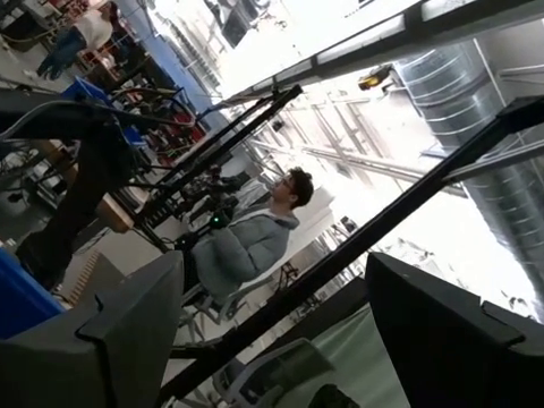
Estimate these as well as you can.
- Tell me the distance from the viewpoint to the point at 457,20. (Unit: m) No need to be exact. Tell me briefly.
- Looks like 1.4 metres.
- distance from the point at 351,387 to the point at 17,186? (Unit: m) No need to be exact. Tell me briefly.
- That's roughly 2.8 metres.
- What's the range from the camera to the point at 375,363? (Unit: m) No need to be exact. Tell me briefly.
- It's roughly 2.9 metres from the lens.
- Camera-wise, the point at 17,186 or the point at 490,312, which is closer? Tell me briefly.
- It looks like the point at 490,312 is nearer.
